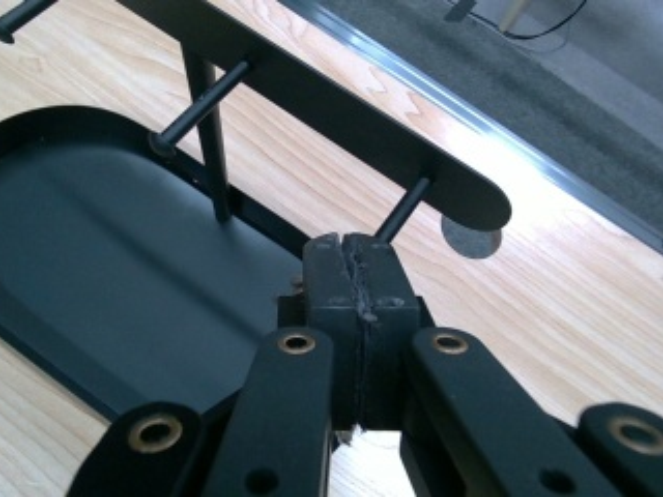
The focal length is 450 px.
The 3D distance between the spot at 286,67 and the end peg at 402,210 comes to 5 centimeters.
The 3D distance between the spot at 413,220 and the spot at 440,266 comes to 4 centimeters.
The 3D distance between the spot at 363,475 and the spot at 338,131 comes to 22 centimeters.
